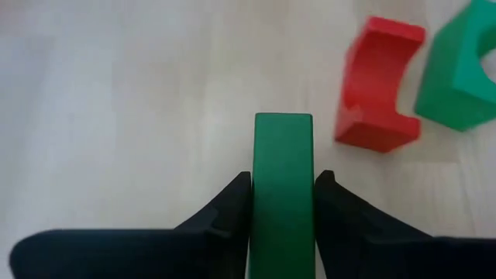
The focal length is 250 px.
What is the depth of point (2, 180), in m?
0.128
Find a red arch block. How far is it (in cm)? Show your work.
Position in the image: (380, 85)
Opposite edges: (374, 150), (395, 21)
Size in pixels = √((395 - 374)² + (150 - 21)²) = 131 px
Actual size ≈ 6.7 cm
Distance from the camera = focal length × actual size / size in pixels = 250 × 6.7 / 131 = 12.8 cm
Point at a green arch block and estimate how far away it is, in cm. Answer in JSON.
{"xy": [461, 74], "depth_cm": 12.0}
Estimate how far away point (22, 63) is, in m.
0.147
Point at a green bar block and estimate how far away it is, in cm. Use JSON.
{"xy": [283, 147], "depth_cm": 9.6}
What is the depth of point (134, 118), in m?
0.140
